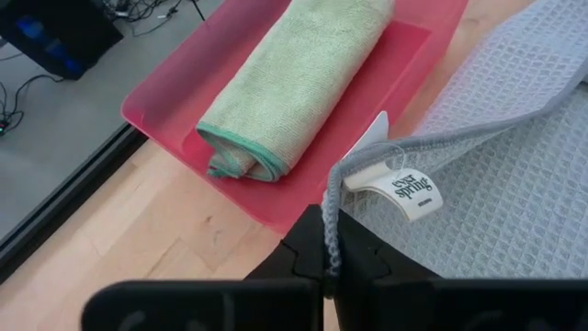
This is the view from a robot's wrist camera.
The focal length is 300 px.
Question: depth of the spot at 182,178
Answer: Estimated at 27.7 centimetres.

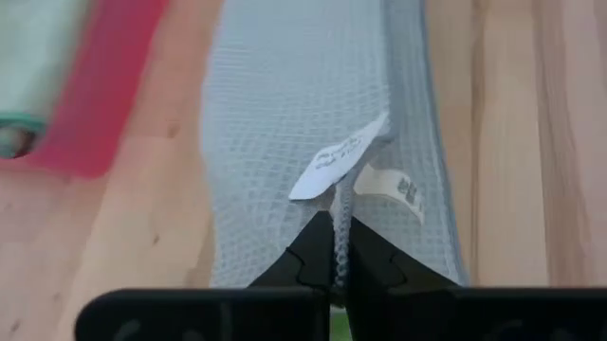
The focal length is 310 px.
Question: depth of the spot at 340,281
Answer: Estimated at 8.4 centimetres.

